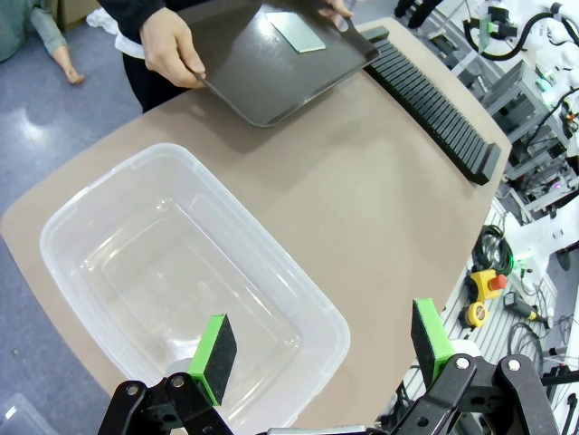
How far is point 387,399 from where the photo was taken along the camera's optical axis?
449mm

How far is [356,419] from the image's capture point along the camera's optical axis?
421mm

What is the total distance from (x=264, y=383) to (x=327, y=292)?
0.17 m

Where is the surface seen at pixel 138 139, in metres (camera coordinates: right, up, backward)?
(-0.234, 0.129, -0.462)

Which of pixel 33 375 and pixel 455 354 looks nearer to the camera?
pixel 455 354

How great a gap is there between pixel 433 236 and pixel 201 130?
0.47m

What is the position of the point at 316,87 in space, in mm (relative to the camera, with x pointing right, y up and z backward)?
(48, 239, -548)

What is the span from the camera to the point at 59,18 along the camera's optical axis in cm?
141.5

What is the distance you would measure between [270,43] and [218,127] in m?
0.19

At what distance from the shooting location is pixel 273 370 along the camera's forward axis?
1.346 ft

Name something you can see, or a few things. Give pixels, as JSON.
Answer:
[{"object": "clear tub", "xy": [298, 290]}]

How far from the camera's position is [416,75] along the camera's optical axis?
0.78m

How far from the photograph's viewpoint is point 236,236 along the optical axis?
15.67 inches

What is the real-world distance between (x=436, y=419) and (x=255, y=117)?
1.537ft

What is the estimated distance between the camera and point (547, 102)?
1.77 metres

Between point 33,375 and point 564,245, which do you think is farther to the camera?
point 33,375

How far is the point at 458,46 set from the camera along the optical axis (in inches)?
116.81

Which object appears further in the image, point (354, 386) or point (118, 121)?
point (118, 121)
